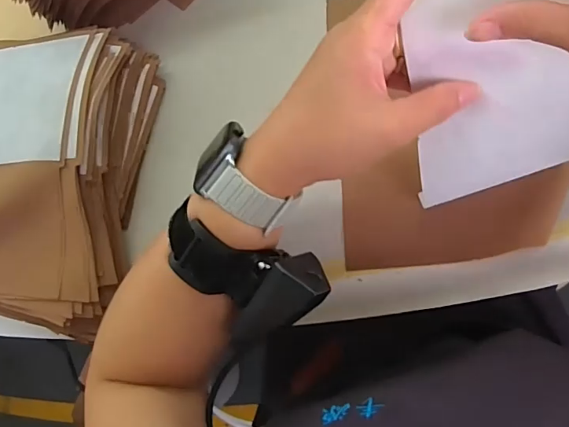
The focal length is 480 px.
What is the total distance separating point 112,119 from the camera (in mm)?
362

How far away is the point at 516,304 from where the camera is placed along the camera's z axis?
1.462 feet

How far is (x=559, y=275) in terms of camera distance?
1.043 ft

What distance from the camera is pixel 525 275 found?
12.59 inches

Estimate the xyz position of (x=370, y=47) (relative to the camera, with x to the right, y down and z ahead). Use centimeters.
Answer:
(4.0, -7.9, 21.8)

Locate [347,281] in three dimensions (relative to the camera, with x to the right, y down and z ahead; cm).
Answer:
(4.3, 4.8, 33.6)

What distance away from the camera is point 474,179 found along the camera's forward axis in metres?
0.282

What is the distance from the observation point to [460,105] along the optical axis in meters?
0.237

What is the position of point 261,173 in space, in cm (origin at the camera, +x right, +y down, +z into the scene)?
(-1.2, -2.1, 25.3)

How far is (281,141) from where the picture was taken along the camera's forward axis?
0.790 feet

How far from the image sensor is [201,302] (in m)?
0.281

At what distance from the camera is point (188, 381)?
0.297 metres
